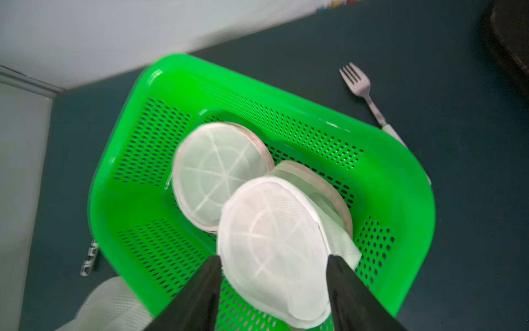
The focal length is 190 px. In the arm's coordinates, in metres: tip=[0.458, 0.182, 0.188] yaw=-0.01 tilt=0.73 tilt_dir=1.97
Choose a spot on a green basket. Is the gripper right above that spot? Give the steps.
Green basket: at (400, 177)
Spot straight below the gripper: (306, 233)
Gap right in the picture ~ 0.086 m
Gap up in the picture ~ 0.051 m
Picture right, in the arm's axes = (cos(yaw), sin(yaw)) = (cos(-0.01), sin(-0.01)) = (1.000, -0.010)
Picture up, in the arm's axes = (-sin(yaw), cos(yaw)) = (0.010, 1.000)
Move = gap right * picture right + gap up * picture up = 0.086 * (1.000, -0.010) + 0.051 * (0.010, 1.000) = (0.087, 0.050) m
Goal = tip + move = (0.458, 0.182) + (0.087, 0.050) = (0.545, 0.232) m
Length of the move = sqrt(0.087**2 + 0.050**2) = 0.100 m
Lined up (within 0.02 m)? 0.100 >= 0.02, so no
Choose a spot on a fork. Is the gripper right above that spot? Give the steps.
Fork: at (363, 91)
Spot straight below the gripper: (306, 233)
Gap right in the picture ~ 0.073 m
Gap up in the picture ~ 0.169 m
Picture right, in the arm's axes = (cos(yaw), sin(yaw)) = (cos(-0.01), sin(-0.01)) = (1.000, -0.010)
Picture up, in the arm's axes = (-sin(yaw), cos(yaw)) = (0.010, 1.000)
Move = gap right * picture right + gap up * picture up = 0.073 * (1.000, -0.010) + 0.169 * (0.010, 1.000) = (0.075, 0.168) m
Goal = tip + move = (0.458, 0.182) + (0.075, 0.168) = (0.533, 0.350) m
Length of the move = sqrt(0.075**2 + 0.168**2) = 0.184 m
Lined up (within 0.02 m)? 0.184 >= 0.02, so no
